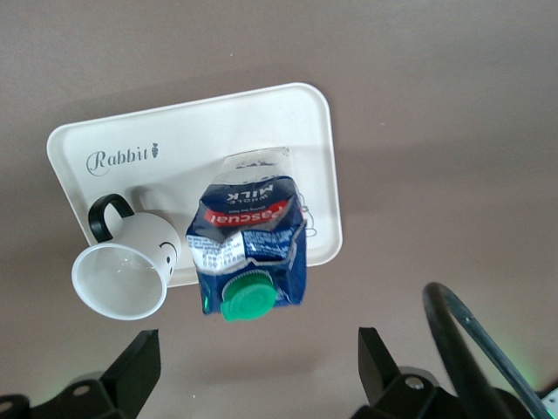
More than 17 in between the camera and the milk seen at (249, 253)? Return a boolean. False
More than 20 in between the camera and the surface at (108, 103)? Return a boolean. False
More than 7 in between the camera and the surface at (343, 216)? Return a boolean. True
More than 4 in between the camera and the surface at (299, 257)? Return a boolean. True
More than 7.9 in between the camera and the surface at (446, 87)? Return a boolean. True
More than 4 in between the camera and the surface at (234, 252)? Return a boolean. True
